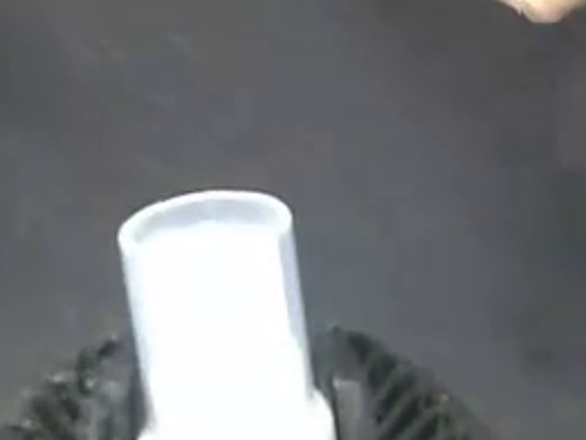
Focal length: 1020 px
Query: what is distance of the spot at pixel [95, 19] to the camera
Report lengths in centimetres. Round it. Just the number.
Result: 20
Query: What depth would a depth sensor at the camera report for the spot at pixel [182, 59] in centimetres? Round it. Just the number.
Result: 21
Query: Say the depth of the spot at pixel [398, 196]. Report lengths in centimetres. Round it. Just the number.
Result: 22
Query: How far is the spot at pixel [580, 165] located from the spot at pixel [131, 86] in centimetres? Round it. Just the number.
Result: 10
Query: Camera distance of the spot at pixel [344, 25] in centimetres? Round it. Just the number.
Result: 20
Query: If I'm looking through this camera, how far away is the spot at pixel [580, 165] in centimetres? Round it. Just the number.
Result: 22
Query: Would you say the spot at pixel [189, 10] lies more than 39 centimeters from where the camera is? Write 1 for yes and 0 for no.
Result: 0
